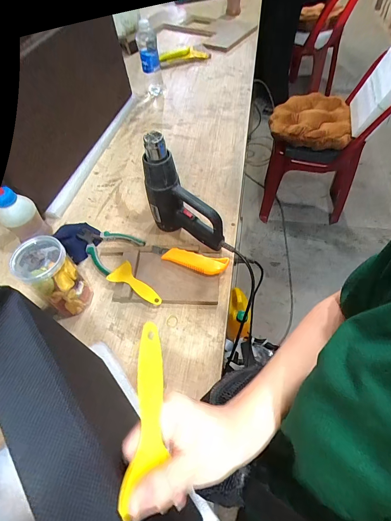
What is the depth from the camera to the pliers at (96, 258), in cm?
65.9
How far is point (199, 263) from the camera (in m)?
0.59
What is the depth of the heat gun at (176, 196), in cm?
57.5
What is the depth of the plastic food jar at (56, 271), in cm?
52.8
